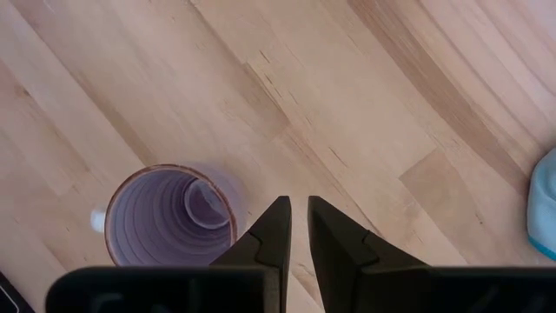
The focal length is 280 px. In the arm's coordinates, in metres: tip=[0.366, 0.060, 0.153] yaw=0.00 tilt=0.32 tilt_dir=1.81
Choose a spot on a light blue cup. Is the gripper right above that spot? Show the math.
Light blue cup: at (541, 208)
Spot straight below the gripper: (300, 169)
Offset right in the picture ≈ 0.219 m
Offset up in the picture ≈ -0.034 m
Picture right, in the arm's axes = (cos(yaw), sin(yaw)) = (cos(0.00), sin(0.00)) = (1.000, 0.000)
Picture up, in the arm's axes = (-sin(yaw), cos(yaw)) = (0.000, 1.000)
Move = offset right × picture right + offset up × picture up = 0.219 × (1.000, 0.000) + (-0.034) × (0.000, 1.000) = (0.219, -0.034) m
New position = tip + move = (0.366, 0.060) + (0.219, -0.034) = (0.585, 0.026) m
Distance to move = √(0.219² + (-0.034)²) = 0.222 m
Lined up (within 0.02 m)? 0.222 ≥ 0.02, so no
